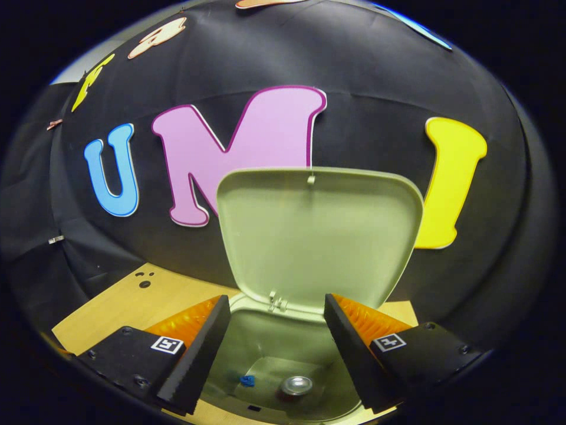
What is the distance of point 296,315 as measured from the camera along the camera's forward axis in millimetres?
210

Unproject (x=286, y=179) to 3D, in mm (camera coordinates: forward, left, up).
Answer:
(166, -4, 33)

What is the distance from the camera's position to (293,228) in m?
0.18

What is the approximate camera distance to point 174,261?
559mm

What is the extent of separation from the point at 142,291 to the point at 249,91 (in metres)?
0.81

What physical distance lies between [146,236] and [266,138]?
1.777ft

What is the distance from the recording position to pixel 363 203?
157 mm

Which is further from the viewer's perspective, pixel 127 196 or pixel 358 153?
pixel 127 196

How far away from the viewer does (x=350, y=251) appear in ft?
0.57

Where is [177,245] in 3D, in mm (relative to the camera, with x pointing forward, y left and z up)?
(486, 306, -107)

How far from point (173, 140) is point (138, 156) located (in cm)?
13.6

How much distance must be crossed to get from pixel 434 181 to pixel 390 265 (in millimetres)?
209

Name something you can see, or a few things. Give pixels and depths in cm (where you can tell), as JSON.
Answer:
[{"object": "small blue scrap", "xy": [247, 380]}, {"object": "lid hinge", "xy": [277, 304], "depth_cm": 22.1}]

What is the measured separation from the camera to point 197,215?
0.39 metres

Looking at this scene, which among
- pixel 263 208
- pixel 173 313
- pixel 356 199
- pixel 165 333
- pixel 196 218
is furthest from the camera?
pixel 173 313

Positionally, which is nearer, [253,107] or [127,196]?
[253,107]

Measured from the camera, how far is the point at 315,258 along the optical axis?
18.7 cm

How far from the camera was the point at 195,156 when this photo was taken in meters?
0.32
